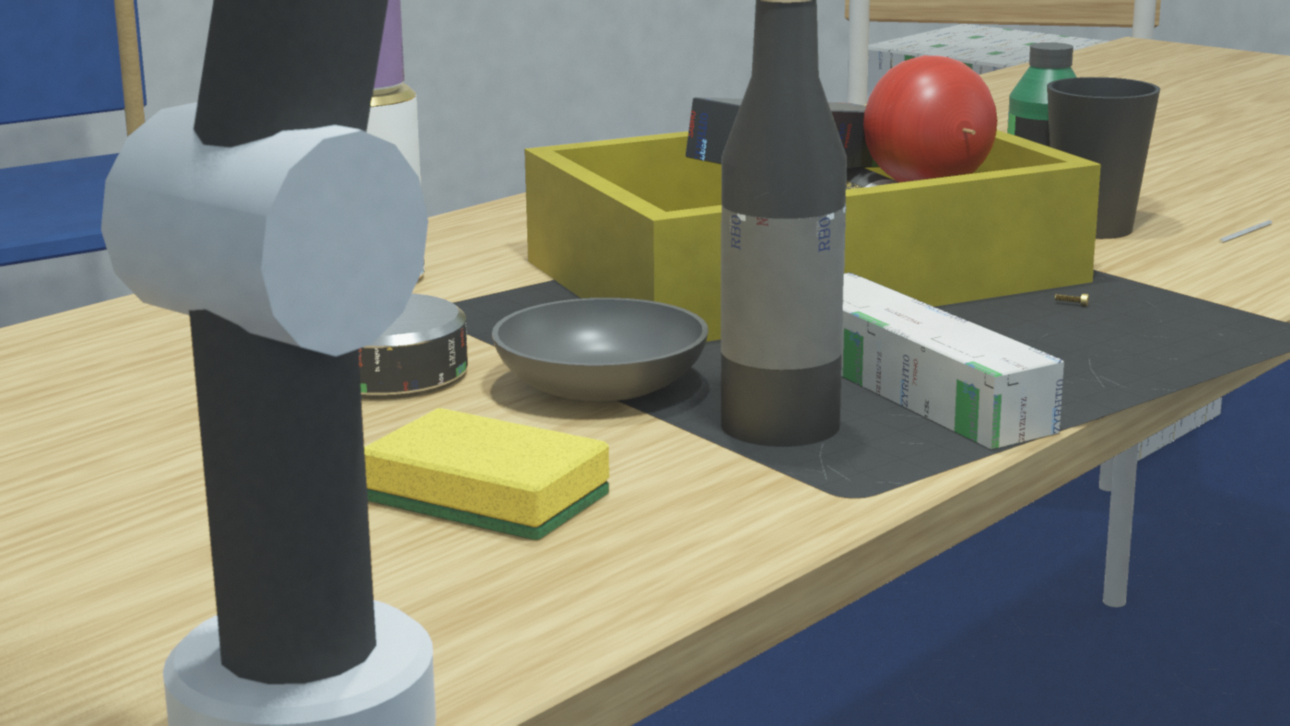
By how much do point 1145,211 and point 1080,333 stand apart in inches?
11.52

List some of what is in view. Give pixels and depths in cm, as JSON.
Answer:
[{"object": "bolt", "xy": [1073, 298], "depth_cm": 114.8}, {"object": "sponge", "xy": [487, 473], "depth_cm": 84.4}]

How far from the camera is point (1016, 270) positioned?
1.169 metres

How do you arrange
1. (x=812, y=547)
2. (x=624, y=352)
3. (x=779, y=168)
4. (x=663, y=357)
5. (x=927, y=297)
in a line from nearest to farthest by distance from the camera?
(x=812, y=547)
(x=779, y=168)
(x=663, y=357)
(x=624, y=352)
(x=927, y=297)

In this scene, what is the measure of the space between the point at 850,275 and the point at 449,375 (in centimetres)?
23.4

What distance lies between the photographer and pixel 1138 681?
2.237 meters

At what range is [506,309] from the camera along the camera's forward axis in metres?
1.155

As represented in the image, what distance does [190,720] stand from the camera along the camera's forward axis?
64.1cm

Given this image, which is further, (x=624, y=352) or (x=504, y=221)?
(x=504, y=221)

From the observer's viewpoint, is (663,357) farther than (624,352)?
No

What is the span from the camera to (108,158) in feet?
9.227

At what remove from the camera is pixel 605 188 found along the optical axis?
1.127 metres

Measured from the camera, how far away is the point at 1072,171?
116.4 cm

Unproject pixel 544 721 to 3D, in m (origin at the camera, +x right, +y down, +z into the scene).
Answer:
(-0.037, 0.131, 0.702)

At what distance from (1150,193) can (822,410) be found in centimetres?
56.6

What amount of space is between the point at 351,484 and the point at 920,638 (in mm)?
1787

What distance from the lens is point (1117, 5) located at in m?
2.563

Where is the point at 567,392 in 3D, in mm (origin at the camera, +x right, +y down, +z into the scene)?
(-40, 15, 978)
